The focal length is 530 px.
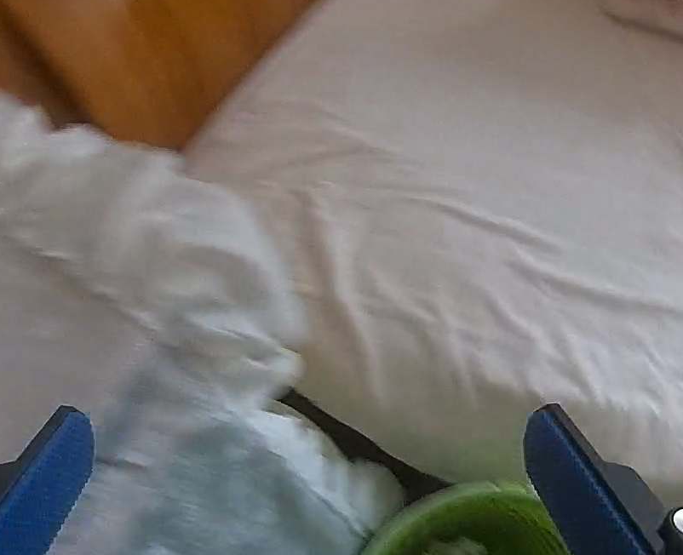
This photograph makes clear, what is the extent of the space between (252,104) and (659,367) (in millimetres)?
722

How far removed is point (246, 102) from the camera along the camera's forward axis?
0.842 metres

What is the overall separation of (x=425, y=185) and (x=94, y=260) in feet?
1.654

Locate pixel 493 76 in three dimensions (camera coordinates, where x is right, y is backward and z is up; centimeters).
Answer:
(26.0, -81.6, 33.6)

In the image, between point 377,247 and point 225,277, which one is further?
point 377,247

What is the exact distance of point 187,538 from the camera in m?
0.348

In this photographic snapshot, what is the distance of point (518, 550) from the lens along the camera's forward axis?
0.594 m

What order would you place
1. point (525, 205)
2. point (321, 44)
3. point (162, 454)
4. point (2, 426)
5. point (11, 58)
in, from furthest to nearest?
point (321, 44), point (525, 205), point (11, 58), point (162, 454), point (2, 426)

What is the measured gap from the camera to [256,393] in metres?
0.383

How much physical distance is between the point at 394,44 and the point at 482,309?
54.2 centimetres

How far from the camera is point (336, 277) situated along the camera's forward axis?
644 mm

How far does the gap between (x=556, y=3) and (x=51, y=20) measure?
935mm

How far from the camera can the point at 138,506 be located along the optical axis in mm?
290

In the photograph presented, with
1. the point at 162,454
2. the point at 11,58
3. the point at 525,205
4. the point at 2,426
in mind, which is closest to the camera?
the point at 2,426

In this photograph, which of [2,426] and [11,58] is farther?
[11,58]

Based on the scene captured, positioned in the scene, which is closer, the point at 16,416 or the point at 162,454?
the point at 16,416

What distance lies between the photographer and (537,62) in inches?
32.51

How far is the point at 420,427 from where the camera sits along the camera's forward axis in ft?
1.869

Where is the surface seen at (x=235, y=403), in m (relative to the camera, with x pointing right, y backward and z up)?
(-0.073, -0.353, -0.087)

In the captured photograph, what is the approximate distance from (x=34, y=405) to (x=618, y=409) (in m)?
0.542

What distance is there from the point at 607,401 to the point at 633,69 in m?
0.633

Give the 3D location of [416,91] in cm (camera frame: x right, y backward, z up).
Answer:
(12.3, -81.1, 30.0)

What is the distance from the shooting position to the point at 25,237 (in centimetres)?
31.3
